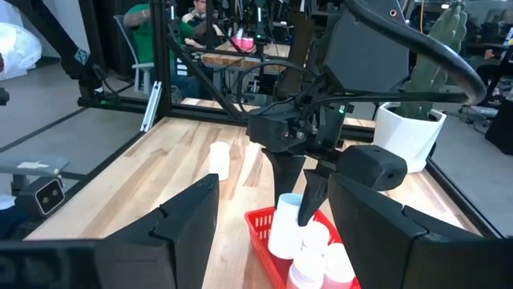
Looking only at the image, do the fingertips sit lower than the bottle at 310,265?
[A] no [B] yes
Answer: A
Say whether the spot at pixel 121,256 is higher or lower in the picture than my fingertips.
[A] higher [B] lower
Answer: B
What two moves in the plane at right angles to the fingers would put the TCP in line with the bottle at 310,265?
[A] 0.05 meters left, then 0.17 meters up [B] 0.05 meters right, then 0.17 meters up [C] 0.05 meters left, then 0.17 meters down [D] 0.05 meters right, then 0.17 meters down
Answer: D
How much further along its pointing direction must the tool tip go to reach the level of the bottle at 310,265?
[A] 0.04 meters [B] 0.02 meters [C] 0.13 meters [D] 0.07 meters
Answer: C
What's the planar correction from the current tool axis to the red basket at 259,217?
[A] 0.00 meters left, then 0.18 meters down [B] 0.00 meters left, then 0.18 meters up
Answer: A
